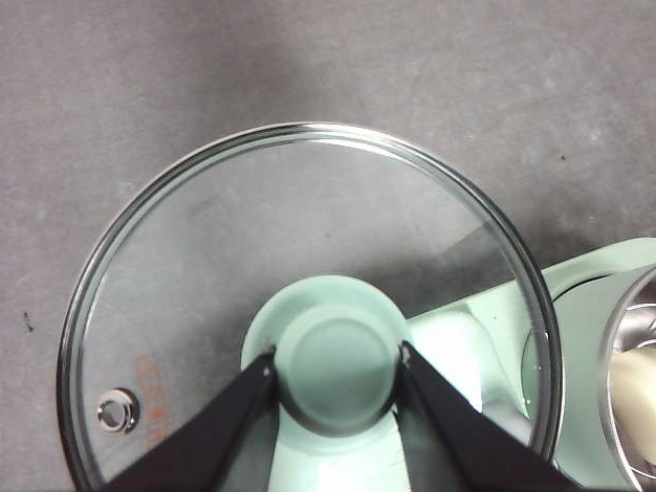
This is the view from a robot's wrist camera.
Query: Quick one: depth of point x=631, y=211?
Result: Point x=631, y=211 sits 41.8 cm from the camera.
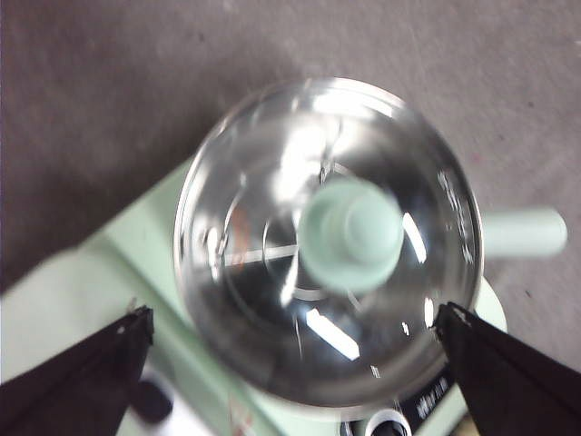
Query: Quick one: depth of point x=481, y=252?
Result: Point x=481, y=252 sits 21.4 cm from the camera.
